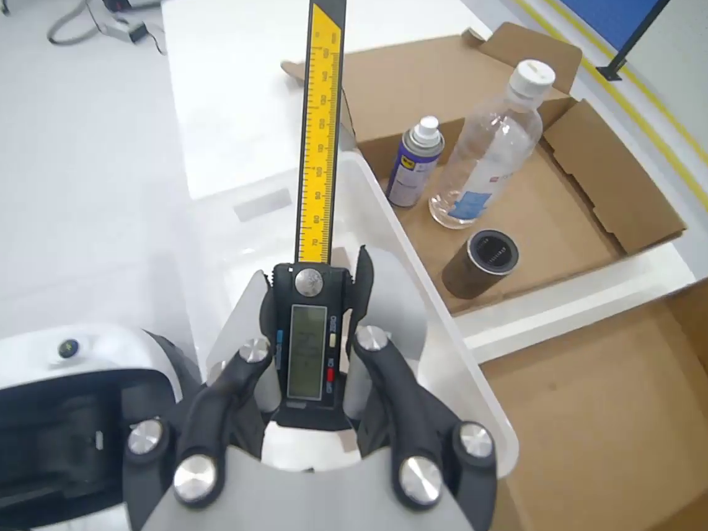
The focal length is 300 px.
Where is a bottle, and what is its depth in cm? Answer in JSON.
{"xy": [501, 133], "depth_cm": 24.7}
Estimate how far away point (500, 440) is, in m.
0.201
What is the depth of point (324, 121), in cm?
12.1
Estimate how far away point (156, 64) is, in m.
1.635
